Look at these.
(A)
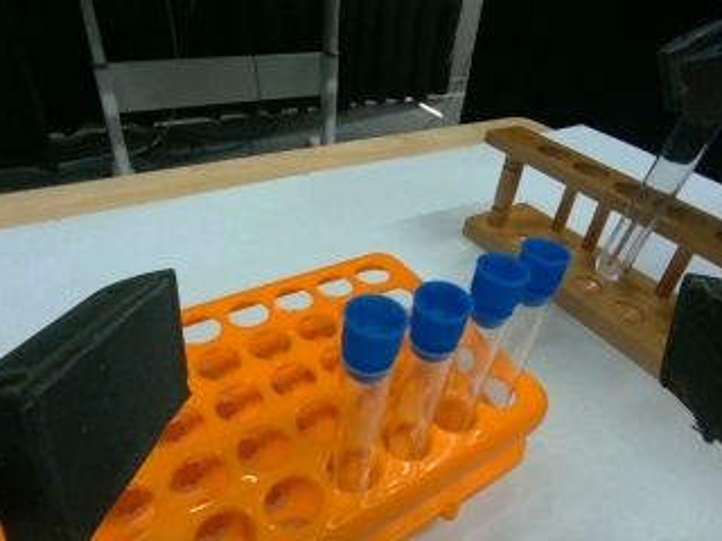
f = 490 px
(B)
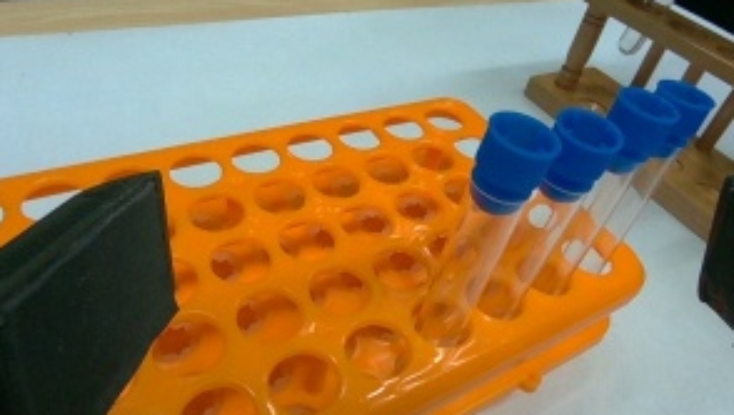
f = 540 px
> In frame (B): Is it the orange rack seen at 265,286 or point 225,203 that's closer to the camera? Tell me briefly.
The orange rack seen at 265,286, by the look of it.
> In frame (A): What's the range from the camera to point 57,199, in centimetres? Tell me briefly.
Point 57,199 sits about 42.2 centimeters away.
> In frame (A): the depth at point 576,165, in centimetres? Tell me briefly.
Approximately 30.2 centimeters.
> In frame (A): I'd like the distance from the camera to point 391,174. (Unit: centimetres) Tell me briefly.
It's 46.7 centimeters away.
